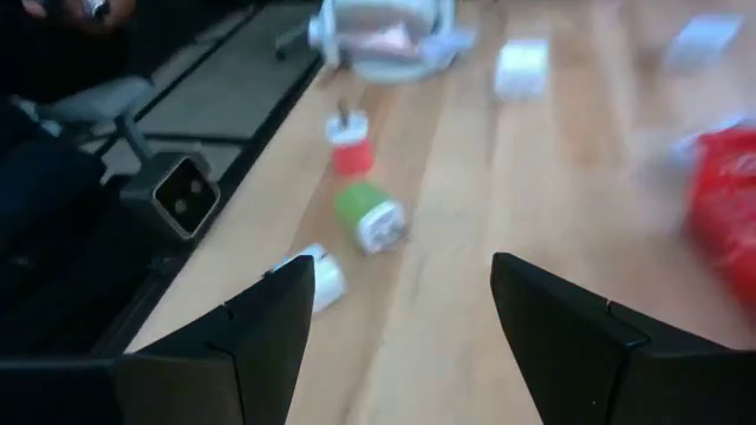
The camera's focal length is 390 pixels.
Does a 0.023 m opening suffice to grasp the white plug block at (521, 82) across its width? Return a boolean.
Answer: False
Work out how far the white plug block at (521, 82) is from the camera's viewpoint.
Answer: 0.317 m or so.
